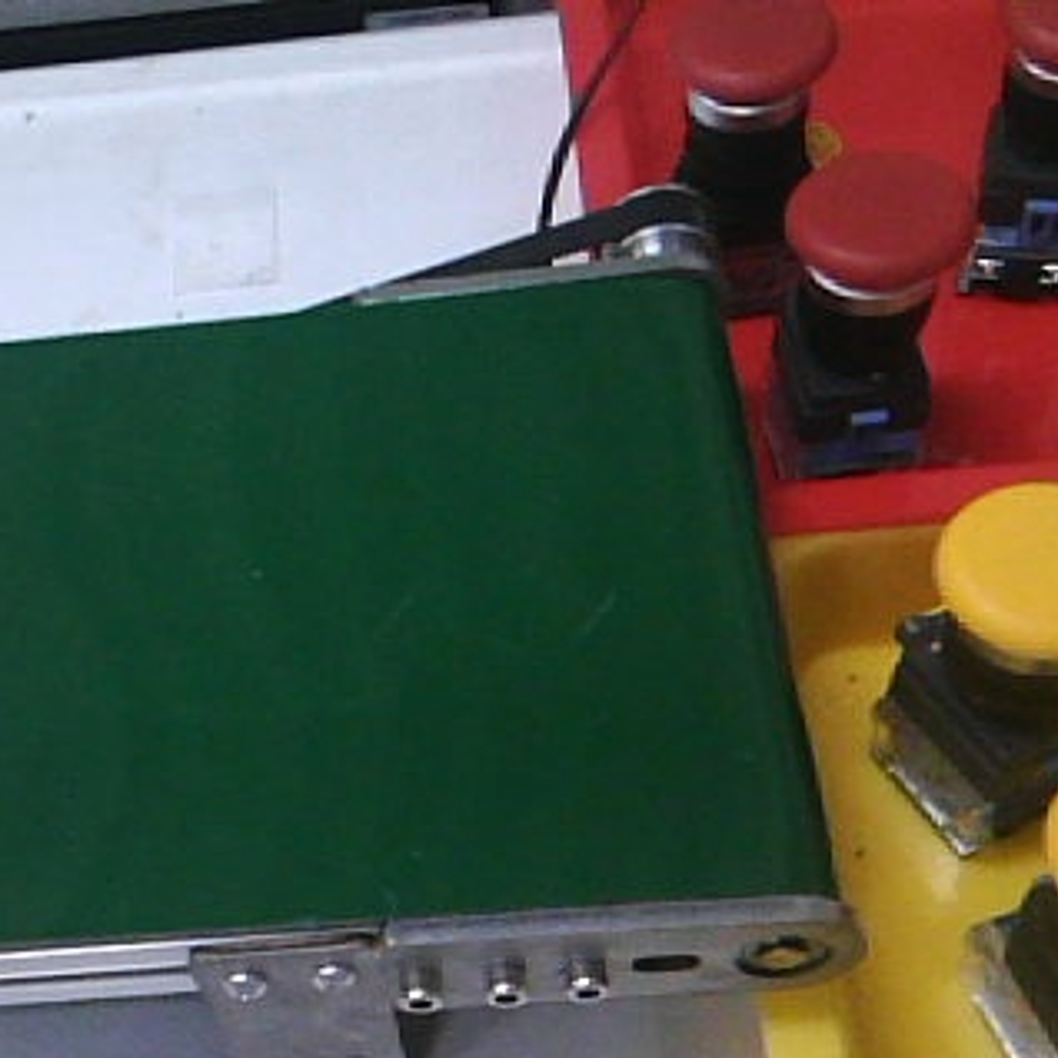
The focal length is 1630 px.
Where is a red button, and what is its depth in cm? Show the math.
Pixel: (883, 224)
Edge pixels: (786, 224), (976, 224)
Span in pixels = 976 - 786 = 190 px
True span ~ 3.7 cm
Distance = focal length * true span / span in pixels = 1630 * 3.7 / 190 = 31.7 cm
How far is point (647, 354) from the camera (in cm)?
33.9
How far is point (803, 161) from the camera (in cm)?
39.6
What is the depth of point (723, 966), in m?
0.283
